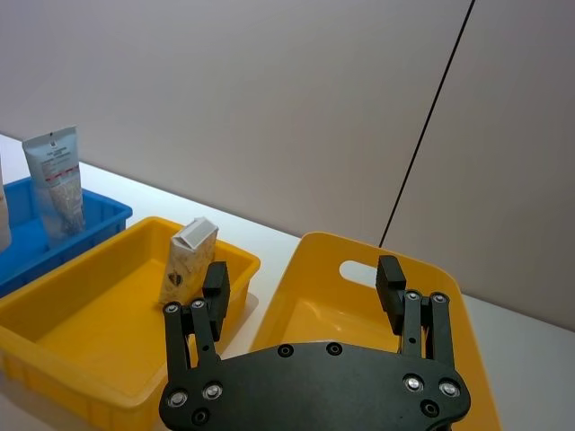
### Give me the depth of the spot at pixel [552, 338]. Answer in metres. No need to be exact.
~0.58 metres

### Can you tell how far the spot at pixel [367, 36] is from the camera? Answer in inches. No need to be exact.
~20 inches

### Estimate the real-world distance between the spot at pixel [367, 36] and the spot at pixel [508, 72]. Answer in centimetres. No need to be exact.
~19 centimetres

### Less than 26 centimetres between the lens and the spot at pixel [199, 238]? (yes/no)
No

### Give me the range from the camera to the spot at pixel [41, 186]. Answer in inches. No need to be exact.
~17 inches

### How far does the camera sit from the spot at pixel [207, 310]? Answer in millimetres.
~153 millimetres

